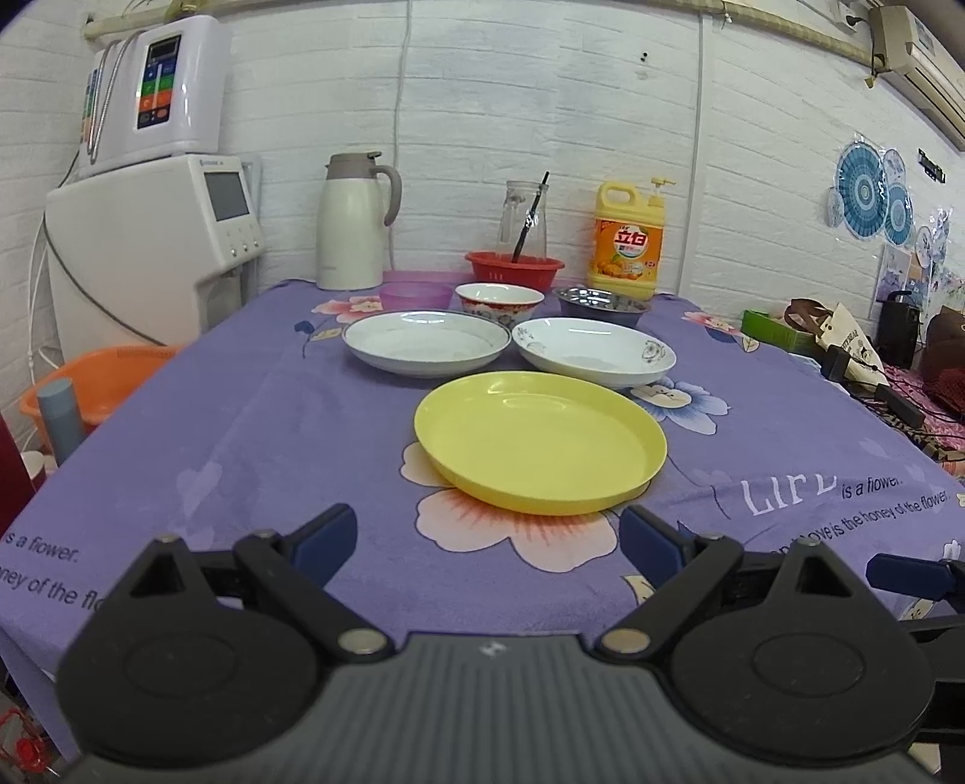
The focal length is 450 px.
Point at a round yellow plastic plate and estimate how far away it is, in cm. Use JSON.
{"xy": [524, 442], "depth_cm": 33.1}
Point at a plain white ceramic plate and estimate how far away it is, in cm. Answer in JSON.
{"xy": [608, 355], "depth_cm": 51.4}
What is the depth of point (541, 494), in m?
0.276
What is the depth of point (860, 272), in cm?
105.7
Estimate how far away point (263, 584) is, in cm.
7.1
